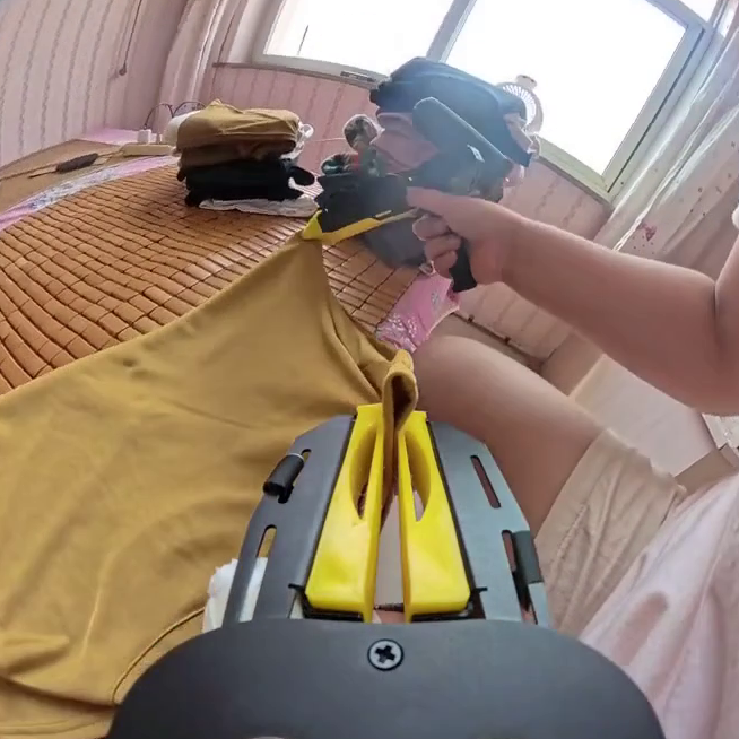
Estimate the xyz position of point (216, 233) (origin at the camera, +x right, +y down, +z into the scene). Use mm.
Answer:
(-297, -266, 553)

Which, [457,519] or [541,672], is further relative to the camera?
[457,519]

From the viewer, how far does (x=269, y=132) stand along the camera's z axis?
0.562m

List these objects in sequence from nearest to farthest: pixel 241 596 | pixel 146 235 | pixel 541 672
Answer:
pixel 541 672, pixel 241 596, pixel 146 235

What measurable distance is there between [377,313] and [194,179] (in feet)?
1.733

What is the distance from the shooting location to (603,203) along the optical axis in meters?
1.121

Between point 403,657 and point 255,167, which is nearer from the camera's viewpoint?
point 403,657

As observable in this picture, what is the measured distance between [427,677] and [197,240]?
0.653m

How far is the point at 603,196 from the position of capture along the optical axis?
1118mm

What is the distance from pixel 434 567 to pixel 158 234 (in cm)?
68.3

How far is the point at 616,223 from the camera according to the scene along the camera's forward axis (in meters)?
1.046

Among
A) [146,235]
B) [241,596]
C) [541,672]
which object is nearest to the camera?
[541,672]

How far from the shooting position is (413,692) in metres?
0.033

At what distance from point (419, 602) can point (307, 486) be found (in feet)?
0.138

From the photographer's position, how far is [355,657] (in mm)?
40

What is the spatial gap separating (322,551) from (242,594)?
0.070 ft

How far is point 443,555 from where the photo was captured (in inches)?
2.48

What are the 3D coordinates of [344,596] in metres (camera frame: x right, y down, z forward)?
(-0.006, 0.047, 0.056)

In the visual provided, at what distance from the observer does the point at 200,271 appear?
455 millimetres

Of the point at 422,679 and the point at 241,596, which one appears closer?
the point at 422,679

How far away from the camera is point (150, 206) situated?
22.95 inches

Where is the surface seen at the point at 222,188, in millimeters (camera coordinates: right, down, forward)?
(-338, -416, 626)

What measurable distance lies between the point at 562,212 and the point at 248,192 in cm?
135.6
